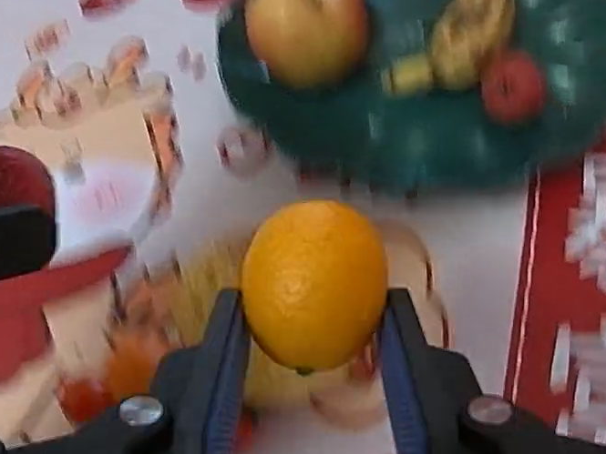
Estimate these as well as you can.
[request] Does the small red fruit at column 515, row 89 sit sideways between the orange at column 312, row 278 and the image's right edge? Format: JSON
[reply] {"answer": "yes"}
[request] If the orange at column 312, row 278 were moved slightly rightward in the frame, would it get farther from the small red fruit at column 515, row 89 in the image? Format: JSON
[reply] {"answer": "no"}
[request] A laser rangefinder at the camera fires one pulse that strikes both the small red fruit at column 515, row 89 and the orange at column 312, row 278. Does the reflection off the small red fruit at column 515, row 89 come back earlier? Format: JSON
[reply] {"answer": "no"}
